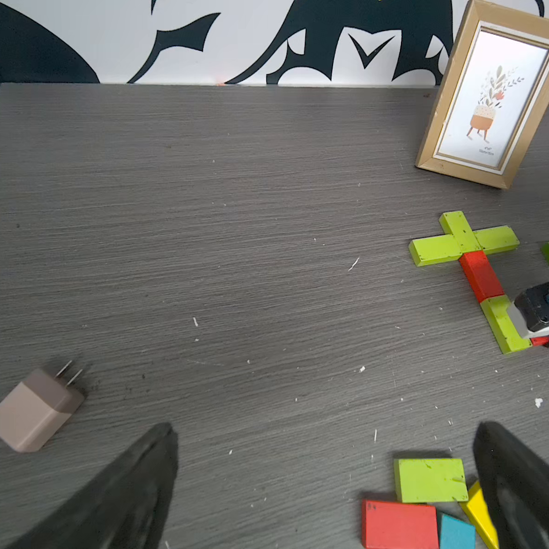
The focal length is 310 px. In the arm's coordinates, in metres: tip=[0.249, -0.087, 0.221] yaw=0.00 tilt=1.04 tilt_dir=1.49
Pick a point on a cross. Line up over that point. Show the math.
Cross: pixel (461, 237)
Where the gripper would land: (286, 467)
Gap right in the image ≈ 0.210 m
Gap up in the image ≈ 0.236 m
Image right, in the arm's axes = (cos(yaw), sin(yaw)) = (cos(0.00), sin(0.00)) = (1.000, 0.000)
Image up, in the arm's axes = (-sin(yaw), cos(yaw)) = (0.000, 1.000)
Move = gap right × image right + gap up × image up = 0.210 × (1.000, 0.000) + 0.236 × (0.000, 1.000) = (0.210, 0.236) m
Target = tip + move = (0.249, -0.087) + (0.210, 0.236) = (0.459, 0.149) m
Length of the move = √(0.210² + 0.236²) = 0.316 m
Lined up before moving (within 0.02 m)? 0.316 ≥ 0.02, so no
